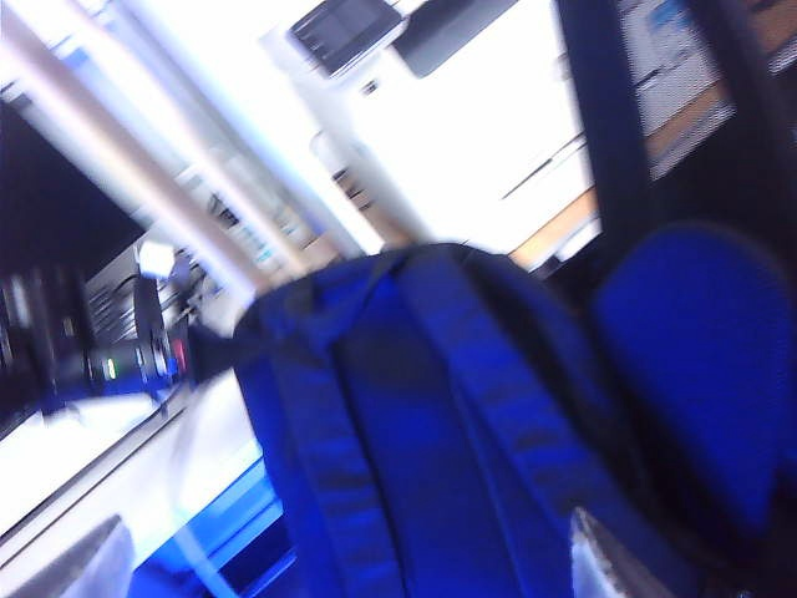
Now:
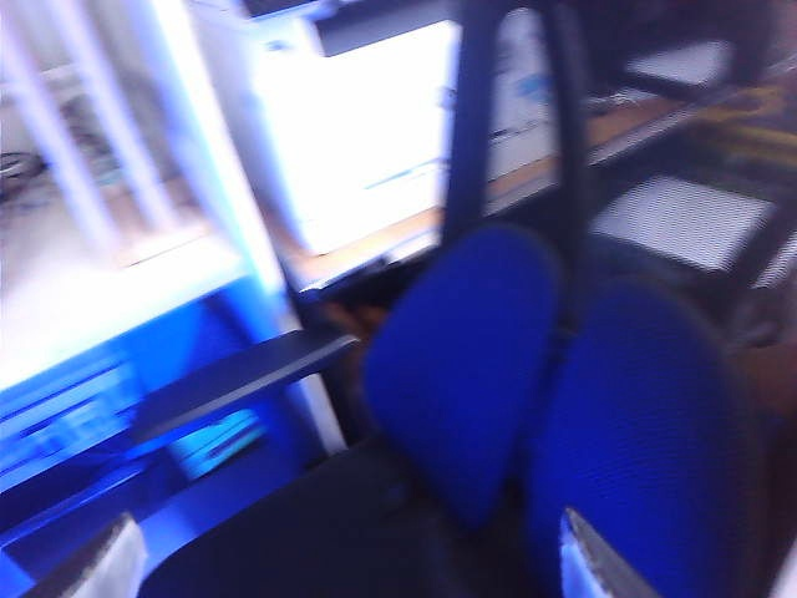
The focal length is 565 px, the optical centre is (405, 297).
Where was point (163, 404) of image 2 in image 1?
hidden
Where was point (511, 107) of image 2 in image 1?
[652, 45]
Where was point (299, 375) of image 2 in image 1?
hidden
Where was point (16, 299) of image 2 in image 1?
[216, 395]
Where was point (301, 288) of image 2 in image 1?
hidden
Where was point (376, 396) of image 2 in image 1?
hidden
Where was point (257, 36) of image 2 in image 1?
[347, 87]
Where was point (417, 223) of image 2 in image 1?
[572, 215]
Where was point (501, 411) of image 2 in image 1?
[743, 444]
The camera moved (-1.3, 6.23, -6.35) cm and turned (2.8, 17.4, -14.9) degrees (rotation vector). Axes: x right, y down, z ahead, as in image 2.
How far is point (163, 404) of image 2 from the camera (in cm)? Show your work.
Same point in image 1: hidden, so can't triangulate
Depth by eye ≈ 62.2 cm
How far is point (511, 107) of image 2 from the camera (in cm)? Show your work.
Same point in image 1: (652, 45)
Lens distortion: small
Corrected for the turn = (652, 45) rotated by (-2.8, -17.4, 14.9) degrees = (511, 141)
Parallax in y = 141 − 107 = 34 px
Pixels from centre = 141 − 297 = -156 px
Depth = (focal length × move down − pixels from centre × move ahead) ÷ parallax = (565 × 6.23 − (-156) × (-6.35)) ÷ 34 = (3519.95 − 990.6) ÷ 34 = 2529.35 ÷ 34 = 74.4 cm
